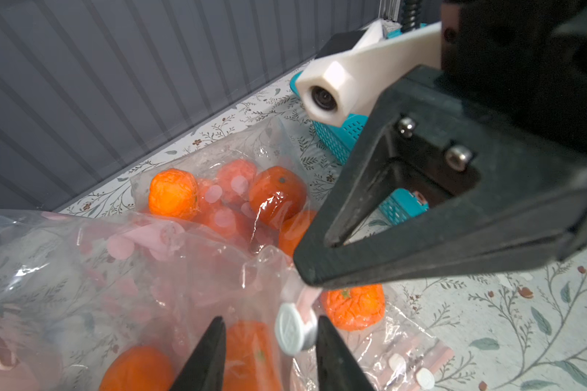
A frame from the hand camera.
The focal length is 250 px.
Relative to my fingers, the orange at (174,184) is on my left.
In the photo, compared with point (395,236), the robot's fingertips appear lower.
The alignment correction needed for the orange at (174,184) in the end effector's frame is 109 mm left and 38 mm down.
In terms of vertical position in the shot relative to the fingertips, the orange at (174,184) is further up.
